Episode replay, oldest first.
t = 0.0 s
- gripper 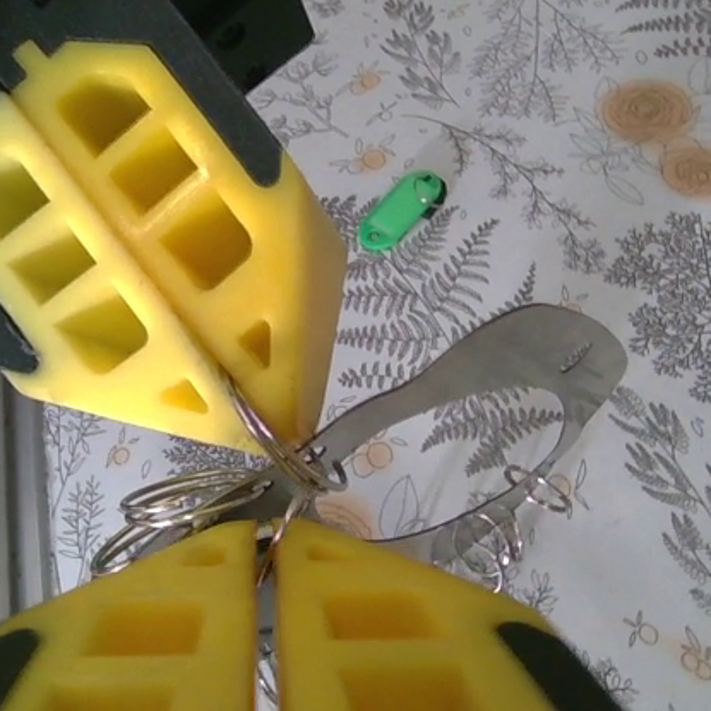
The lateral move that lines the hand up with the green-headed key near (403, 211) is seven centimetres right.
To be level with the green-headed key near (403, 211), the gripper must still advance twenty-three centimetres.
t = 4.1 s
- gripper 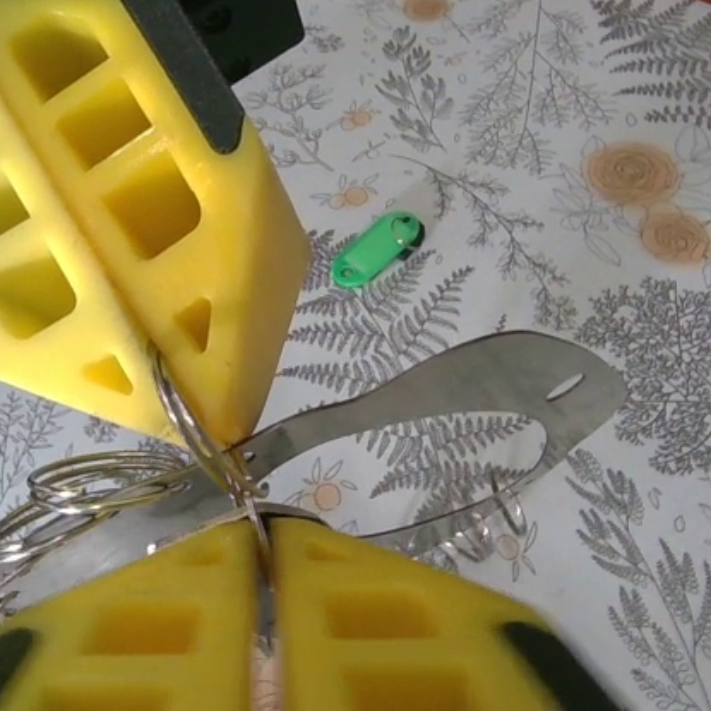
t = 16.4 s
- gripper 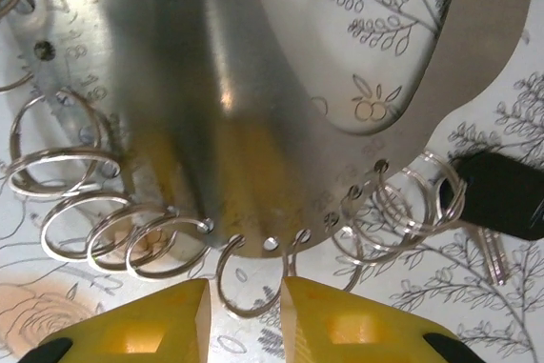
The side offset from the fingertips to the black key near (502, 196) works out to eight centimetres right.
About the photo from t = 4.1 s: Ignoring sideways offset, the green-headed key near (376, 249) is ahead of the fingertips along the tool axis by twenty-two centimetres.
